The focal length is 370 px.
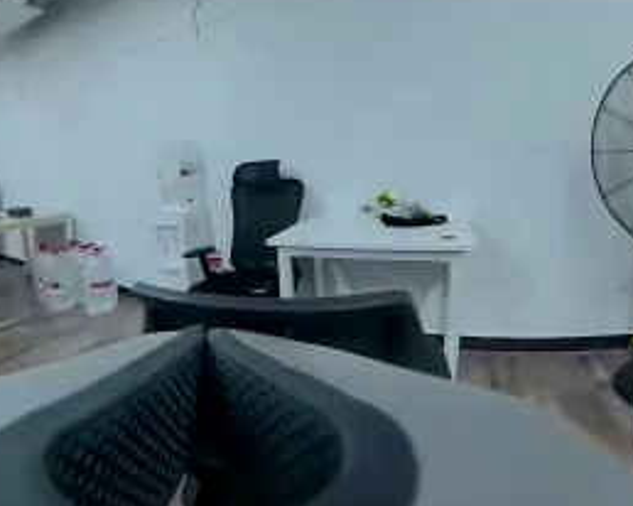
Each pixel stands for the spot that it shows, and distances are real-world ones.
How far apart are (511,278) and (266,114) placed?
71.20 inches

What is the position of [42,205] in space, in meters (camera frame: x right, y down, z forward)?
(-2.989, -0.381, 3.420)

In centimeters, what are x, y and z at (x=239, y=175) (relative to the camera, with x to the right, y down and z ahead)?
(-49.8, -50.0, 241.3)

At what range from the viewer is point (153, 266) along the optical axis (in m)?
3.006

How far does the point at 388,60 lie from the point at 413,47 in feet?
0.530

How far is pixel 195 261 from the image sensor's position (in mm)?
2576

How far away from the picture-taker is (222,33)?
7.687ft

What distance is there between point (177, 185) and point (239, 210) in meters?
0.494

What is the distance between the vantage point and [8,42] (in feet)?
10.469

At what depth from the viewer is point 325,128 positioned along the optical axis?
2.302 m

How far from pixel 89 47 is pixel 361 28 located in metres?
2.644

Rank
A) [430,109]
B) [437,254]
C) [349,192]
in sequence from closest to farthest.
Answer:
1. [437,254]
2. [430,109]
3. [349,192]

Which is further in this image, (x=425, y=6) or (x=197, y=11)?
(x=197, y=11)

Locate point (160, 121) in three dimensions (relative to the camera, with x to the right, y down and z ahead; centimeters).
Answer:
(-122.5, -102.4, 267.6)

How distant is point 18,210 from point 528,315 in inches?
172.70

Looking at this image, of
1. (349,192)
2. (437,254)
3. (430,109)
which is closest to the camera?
(437,254)

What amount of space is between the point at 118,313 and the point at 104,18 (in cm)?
278.4

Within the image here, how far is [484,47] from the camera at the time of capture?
1923 mm

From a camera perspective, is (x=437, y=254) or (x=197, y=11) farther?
(x=197, y=11)

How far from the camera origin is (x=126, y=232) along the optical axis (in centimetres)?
304.5

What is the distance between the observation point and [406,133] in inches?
85.55

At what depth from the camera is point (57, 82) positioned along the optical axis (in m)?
2.998

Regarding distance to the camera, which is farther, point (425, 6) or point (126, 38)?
point (126, 38)
